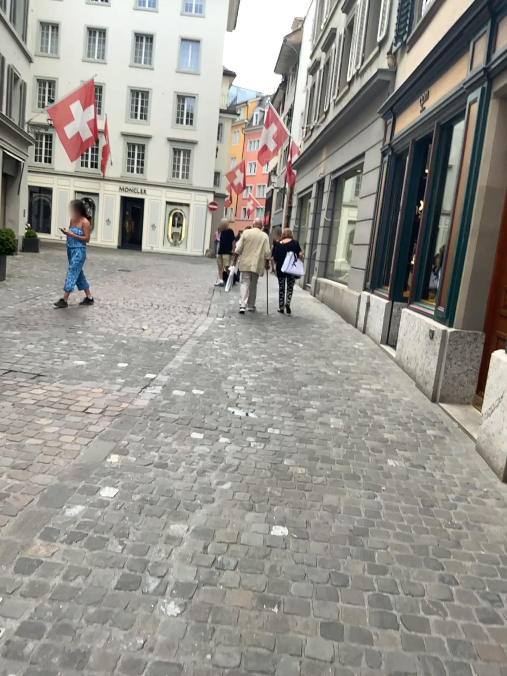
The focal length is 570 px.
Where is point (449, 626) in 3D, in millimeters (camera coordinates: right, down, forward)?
(739, 1111, 2127)

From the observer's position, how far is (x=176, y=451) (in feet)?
11.6

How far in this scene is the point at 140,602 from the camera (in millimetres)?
2098

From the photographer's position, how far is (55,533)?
246cm

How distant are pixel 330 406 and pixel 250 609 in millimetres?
2780

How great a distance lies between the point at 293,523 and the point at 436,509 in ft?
2.77

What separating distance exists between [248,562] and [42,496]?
3.56 feet

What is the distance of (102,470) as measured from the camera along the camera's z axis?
312 cm

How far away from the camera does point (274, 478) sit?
10.8 feet

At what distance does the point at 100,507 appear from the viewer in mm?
2729

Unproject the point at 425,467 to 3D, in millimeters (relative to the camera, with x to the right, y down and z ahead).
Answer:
(1113, 882, 3645)

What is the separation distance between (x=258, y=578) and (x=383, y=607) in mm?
498

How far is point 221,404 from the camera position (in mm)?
4566

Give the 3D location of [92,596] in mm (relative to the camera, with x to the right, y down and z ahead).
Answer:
(-594, 988, 2098)

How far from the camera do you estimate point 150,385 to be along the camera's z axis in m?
4.79

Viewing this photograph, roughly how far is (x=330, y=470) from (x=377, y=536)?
30.0 inches

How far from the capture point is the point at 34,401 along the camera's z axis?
4.09m
